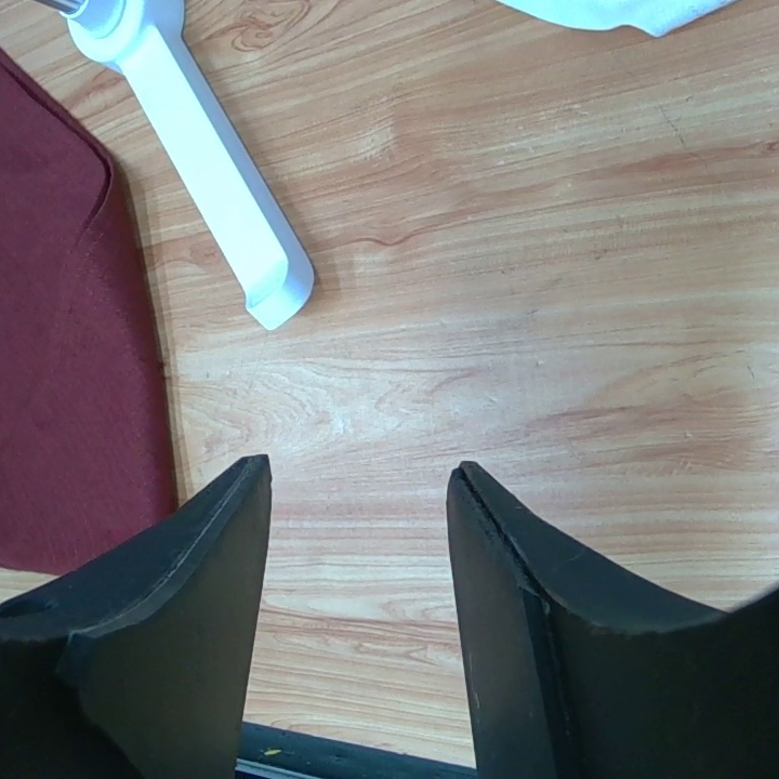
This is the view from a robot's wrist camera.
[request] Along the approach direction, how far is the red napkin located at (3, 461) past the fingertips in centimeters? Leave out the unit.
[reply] 17.8
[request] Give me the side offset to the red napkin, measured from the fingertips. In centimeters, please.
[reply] left: 24.0
